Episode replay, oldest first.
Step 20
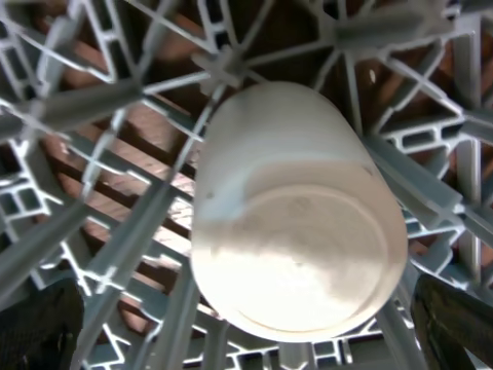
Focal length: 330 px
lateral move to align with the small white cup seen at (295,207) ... 1.3cm right.
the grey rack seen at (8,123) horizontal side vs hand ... Left.
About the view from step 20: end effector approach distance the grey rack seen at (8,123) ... 2.0cm.
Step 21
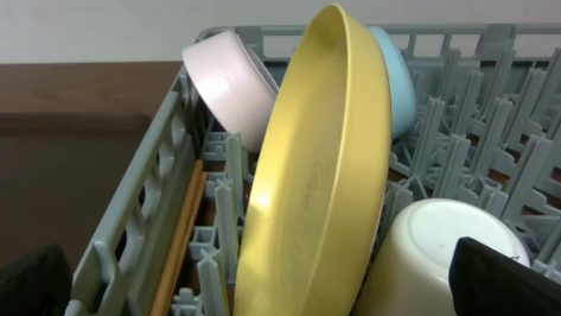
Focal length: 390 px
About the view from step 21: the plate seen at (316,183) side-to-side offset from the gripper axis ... 3.6cm right.
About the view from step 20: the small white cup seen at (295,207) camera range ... 7.9cm.
